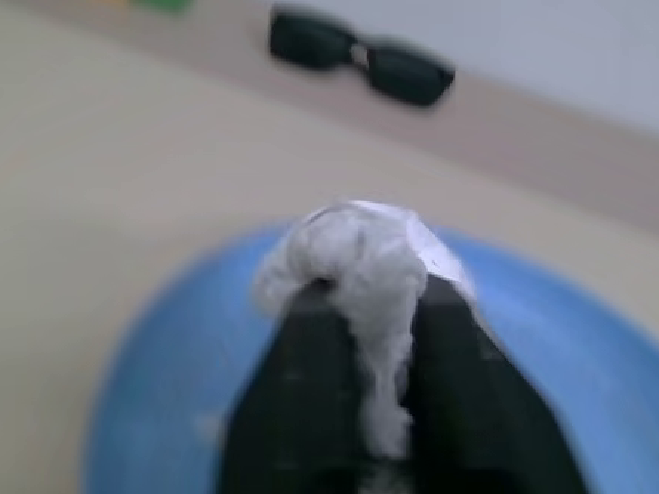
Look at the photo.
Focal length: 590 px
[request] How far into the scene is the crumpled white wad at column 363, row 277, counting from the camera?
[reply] Roughly 0.075 meters.
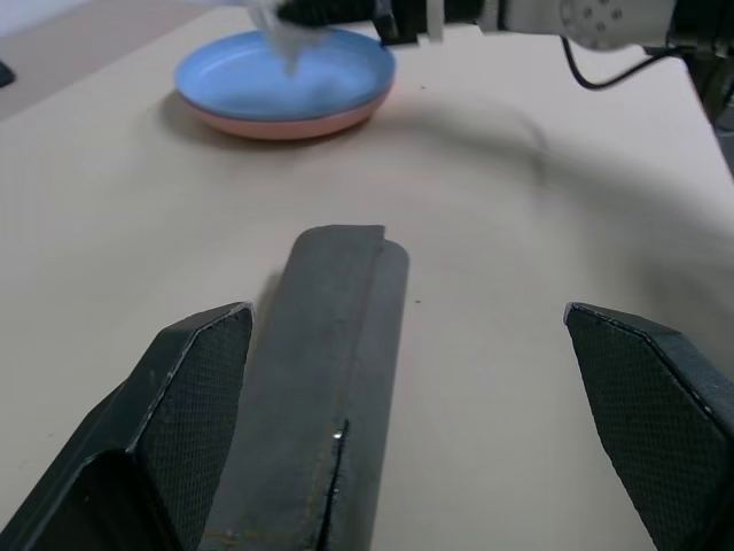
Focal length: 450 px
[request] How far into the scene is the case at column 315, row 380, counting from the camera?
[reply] Roughly 0.168 meters.
